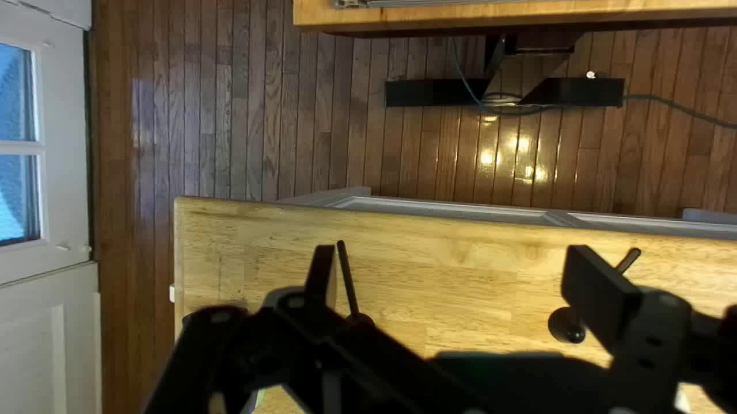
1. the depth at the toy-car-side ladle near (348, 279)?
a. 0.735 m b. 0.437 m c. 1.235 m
b.
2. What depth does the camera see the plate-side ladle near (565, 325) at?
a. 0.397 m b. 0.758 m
a.
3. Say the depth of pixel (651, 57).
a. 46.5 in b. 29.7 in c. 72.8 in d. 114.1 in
a.
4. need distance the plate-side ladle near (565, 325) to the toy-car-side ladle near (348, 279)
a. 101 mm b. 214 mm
b.
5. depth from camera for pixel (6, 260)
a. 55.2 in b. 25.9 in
a.
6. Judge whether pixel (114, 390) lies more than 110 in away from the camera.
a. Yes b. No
b.
